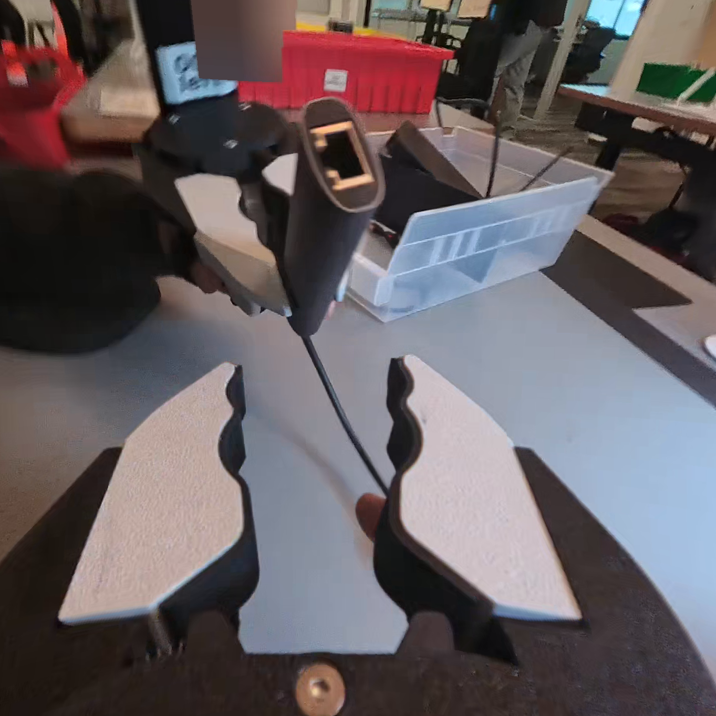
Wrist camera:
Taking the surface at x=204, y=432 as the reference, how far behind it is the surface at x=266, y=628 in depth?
3.4 in

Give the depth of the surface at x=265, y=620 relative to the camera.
7.1 in

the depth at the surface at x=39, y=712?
1.7 in

